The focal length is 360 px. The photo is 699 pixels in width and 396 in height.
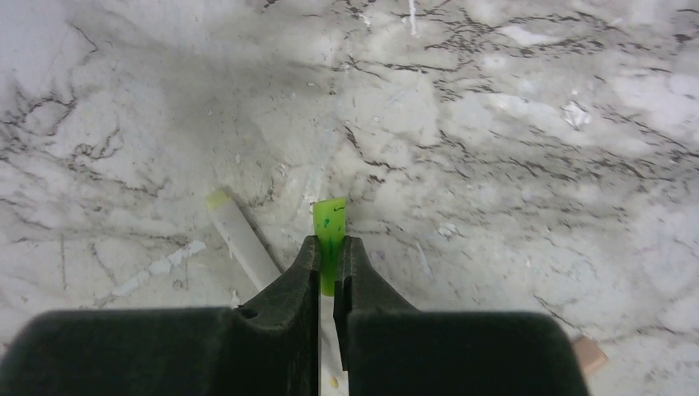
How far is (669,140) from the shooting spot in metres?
0.139

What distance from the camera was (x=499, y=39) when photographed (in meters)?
0.138

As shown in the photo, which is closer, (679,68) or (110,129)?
(679,68)

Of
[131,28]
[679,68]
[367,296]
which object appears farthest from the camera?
[131,28]

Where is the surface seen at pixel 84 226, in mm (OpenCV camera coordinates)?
(-136, 13, 180)

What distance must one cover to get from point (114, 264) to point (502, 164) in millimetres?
195

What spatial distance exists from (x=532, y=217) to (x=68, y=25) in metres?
0.220

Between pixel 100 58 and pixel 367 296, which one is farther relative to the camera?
pixel 100 58

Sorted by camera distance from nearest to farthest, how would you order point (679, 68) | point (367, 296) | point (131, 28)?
point (367, 296) < point (679, 68) < point (131, 28)

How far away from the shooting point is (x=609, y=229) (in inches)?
5.90

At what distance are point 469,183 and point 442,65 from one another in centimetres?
5.0

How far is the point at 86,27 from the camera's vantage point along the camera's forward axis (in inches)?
6.15

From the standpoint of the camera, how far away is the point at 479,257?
0.523ft

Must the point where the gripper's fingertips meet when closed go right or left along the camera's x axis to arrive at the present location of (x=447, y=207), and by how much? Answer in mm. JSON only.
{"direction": "right", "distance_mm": 48}

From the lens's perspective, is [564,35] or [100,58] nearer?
[564,35]

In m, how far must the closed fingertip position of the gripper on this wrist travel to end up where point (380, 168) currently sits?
0.038

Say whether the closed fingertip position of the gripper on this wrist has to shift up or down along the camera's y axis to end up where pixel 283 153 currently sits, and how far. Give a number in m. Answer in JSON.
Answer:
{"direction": "up", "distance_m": 0.039}

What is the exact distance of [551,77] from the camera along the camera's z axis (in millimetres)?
139

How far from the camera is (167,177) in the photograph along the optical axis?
0.168 meters

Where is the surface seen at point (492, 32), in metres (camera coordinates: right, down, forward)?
(0.054, -0.065, 0.138)

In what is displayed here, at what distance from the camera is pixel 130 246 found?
7.06 inches

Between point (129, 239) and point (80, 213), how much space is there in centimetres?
2.8

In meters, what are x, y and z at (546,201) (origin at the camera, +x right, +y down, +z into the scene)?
(0.082, 0.000, 0.150)

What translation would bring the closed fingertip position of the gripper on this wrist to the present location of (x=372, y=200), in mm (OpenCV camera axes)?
(16, -19, 10)

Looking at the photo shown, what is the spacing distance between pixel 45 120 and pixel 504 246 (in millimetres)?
222

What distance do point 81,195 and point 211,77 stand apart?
0.092 m

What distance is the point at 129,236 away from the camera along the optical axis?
17.8cm
